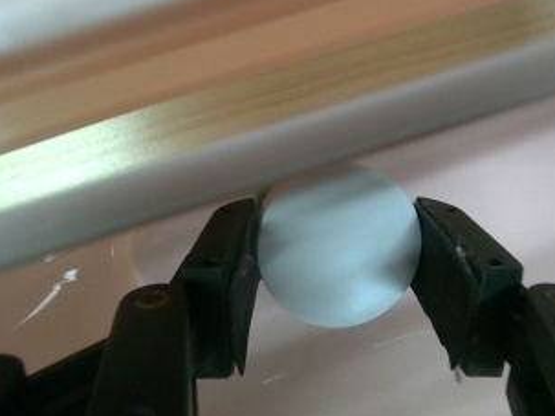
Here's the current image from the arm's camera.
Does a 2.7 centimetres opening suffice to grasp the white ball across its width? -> no
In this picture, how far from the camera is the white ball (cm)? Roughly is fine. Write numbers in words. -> nine centimetres
